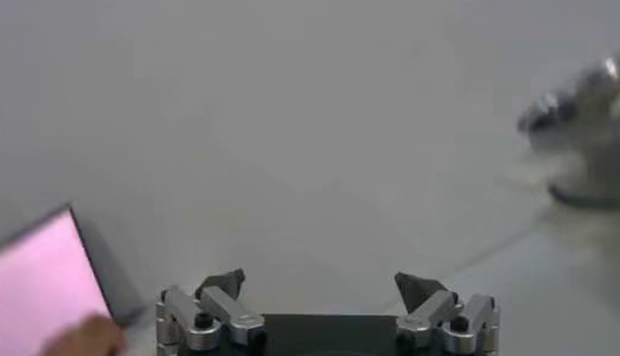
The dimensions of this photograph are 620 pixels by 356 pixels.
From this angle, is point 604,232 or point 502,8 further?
point 502,8

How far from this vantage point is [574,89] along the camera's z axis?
446 millimetres

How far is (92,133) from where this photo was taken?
2.327 ft

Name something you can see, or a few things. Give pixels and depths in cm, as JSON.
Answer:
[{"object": "blurred steamer", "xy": [611, 118], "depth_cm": 27.1}]

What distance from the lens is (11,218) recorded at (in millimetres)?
751

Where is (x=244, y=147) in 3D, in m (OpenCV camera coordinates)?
(-0.115, -0.052, 0.680)

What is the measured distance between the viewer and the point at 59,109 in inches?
27.95

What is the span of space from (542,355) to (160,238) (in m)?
0.616

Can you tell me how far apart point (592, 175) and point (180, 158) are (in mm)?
601

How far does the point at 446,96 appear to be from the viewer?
2.074ft

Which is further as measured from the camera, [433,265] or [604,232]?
[433,265]

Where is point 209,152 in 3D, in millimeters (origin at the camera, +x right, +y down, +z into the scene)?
(-179, -45, 688)

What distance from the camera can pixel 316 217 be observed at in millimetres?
682

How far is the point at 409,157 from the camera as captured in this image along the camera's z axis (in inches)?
25.65

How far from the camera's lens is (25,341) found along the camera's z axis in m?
0.700

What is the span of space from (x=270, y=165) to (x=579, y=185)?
463 mm

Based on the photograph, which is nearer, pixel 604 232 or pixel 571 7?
pixel 604 232

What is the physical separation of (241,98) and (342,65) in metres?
0.181
